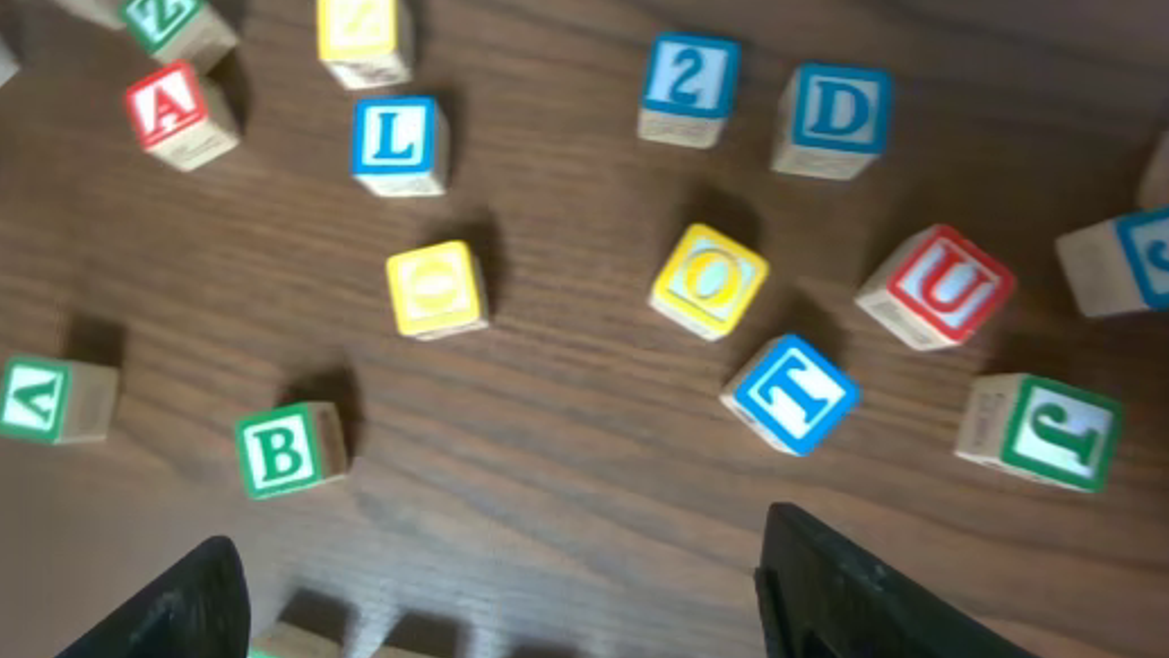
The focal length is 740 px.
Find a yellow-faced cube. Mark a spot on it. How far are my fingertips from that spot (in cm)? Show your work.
Where the fingertips would meet: pixel (478, 587), depth ≈ 9.5 cm
Yellow-faced cube: pixel (435, 279), depth ≈ 26.7 cm
Ahead = object depth - fingertip depth = 26.7 - 9.5 = 17.2 cm
Right of the fingertips ≈ -1.6 cm
Down from the fingertips ≈ -4.9 cm
Distance = √(ahead² + right² + down²) = √(17.2² + (-1.6)² + (-4.9)²) = 18.0 cm
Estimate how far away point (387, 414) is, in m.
0.295
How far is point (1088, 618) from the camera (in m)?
0.249
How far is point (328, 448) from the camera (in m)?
0.279
